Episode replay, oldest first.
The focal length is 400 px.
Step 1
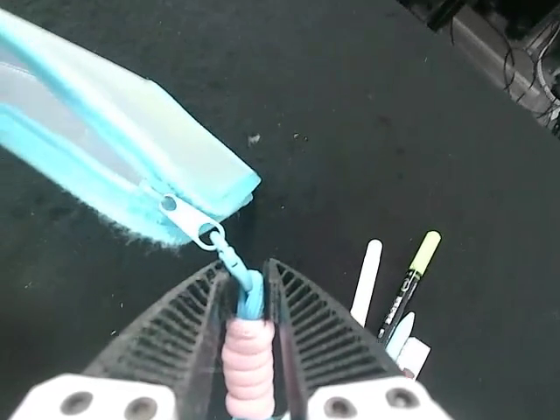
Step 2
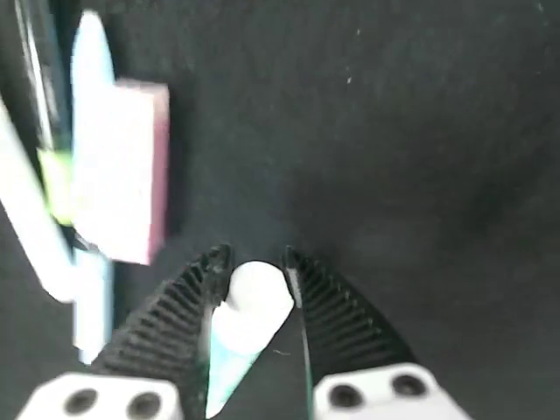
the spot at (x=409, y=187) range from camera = 13.9 centimetres
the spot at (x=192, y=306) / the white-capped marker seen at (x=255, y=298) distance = 2.6 centimetres
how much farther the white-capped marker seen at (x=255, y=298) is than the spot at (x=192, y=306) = 2.0 centimetres
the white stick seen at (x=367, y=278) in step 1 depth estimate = 32.6 centimetres
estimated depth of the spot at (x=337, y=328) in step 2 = 9.6 centimetres
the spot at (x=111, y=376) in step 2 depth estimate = 8.0 centimetres
